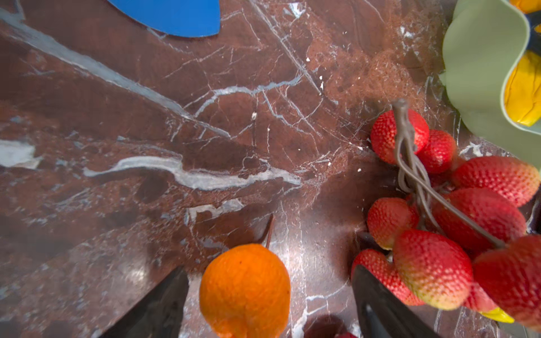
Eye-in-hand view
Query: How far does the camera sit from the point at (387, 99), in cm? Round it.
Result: 17
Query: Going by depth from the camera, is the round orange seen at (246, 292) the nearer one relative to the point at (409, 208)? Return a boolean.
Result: True
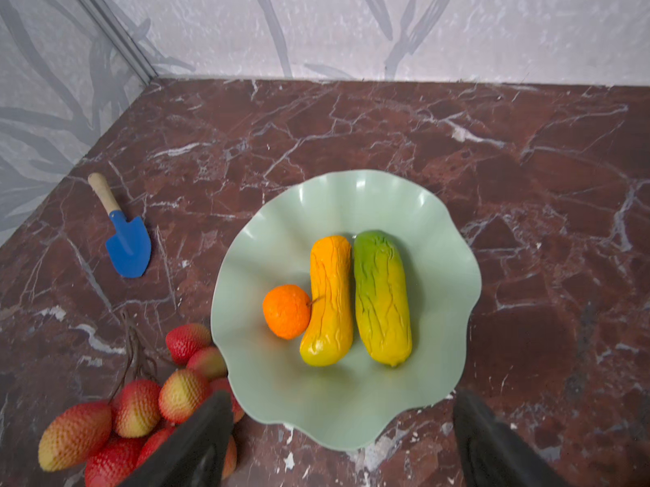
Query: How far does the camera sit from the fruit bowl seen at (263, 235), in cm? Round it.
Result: 29
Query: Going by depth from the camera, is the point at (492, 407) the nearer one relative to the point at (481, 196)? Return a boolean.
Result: True
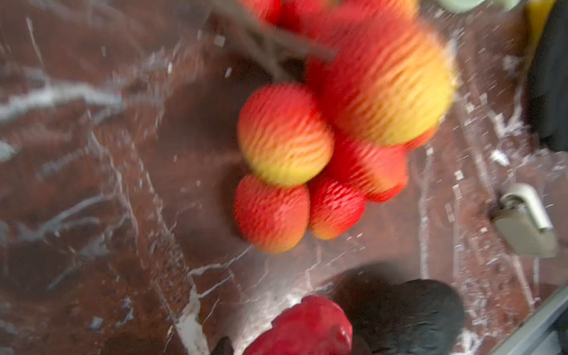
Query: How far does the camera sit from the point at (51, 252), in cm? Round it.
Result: 12
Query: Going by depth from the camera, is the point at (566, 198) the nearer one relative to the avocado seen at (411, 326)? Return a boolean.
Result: False
